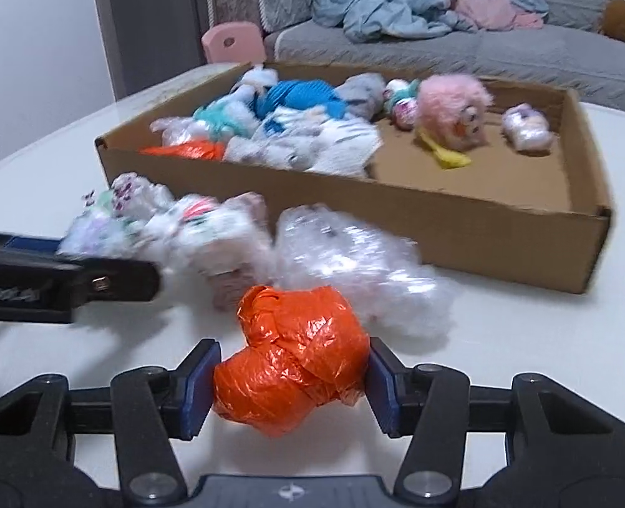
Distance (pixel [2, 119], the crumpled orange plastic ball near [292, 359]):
137.2 cm
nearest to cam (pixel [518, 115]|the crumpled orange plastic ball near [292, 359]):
The crumpled orange plastic ball near [292, 359]
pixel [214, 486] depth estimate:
5.5 cm
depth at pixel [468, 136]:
33.6 cm
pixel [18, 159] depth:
44.7 cm
